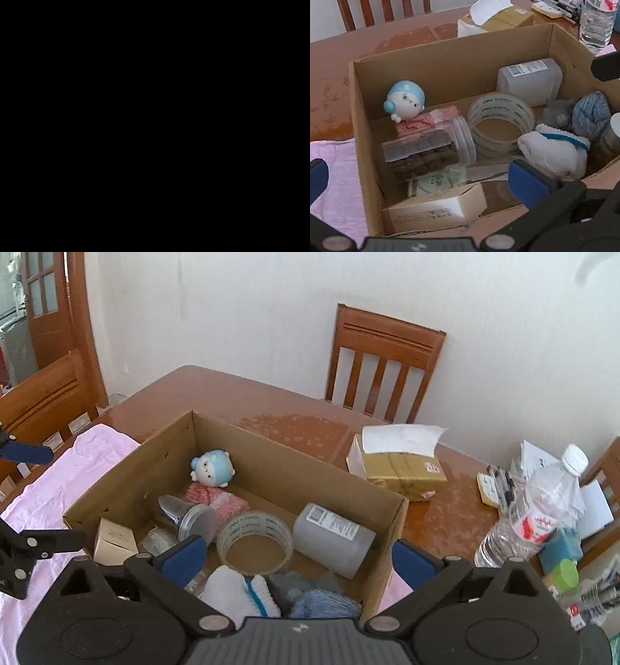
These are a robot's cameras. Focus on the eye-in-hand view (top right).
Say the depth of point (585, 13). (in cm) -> It's roughly 47.5cm from the lens.
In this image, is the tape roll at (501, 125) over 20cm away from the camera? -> Yep.
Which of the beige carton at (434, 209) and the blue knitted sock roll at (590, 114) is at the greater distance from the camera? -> The blue knitted sock roll is the more distant one.
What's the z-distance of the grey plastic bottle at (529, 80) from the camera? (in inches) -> It's roughly 14.1in from the lens.
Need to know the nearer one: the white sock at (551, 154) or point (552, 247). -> The nearer one is point (552, 247).
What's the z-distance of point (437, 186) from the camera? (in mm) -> About 291mm.
